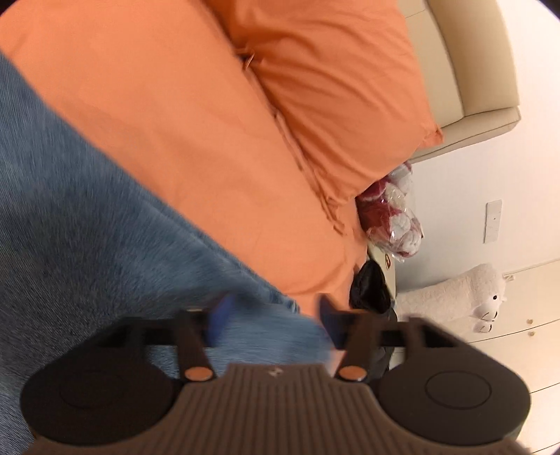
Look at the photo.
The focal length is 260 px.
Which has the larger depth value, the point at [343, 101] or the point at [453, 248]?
point at [453, 248]
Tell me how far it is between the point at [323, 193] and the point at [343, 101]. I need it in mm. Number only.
162
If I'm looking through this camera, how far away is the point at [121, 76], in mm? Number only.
153
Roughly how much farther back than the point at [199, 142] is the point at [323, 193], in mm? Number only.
223
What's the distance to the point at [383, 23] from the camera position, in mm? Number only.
295
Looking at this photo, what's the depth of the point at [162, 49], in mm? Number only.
191
